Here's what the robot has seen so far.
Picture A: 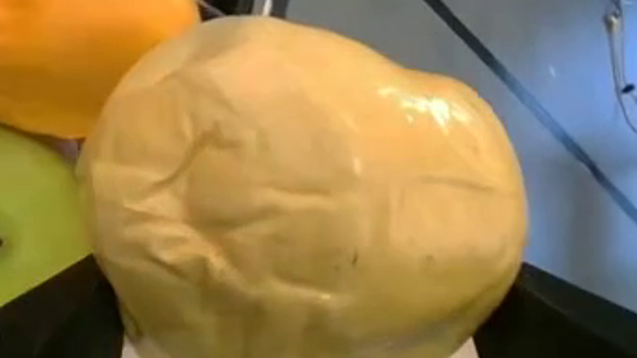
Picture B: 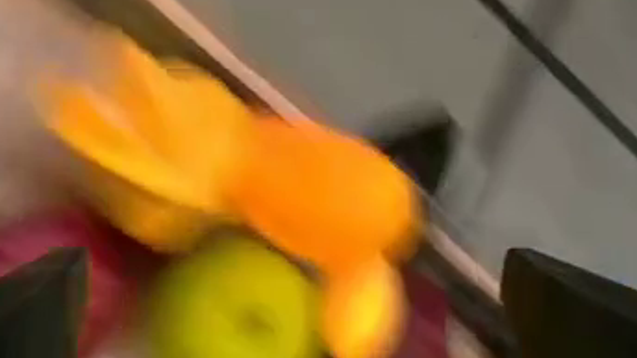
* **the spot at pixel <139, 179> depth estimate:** 19.2 centimeters
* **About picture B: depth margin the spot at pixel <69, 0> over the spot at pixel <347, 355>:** 4.6 centimeters
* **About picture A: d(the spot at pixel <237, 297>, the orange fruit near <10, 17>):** 8.6 centimeters
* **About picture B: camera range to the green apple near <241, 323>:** 23.8 centimeters
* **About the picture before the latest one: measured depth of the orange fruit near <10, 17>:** 12.4 centimeters
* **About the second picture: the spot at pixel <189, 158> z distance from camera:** 20.1 centimeters
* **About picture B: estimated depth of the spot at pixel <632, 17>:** 234.0 centimeters
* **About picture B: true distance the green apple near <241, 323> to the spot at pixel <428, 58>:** 156.6 centimeters
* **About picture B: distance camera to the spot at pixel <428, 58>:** 171.8 centimeters
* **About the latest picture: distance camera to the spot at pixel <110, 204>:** 20.4 centimeters
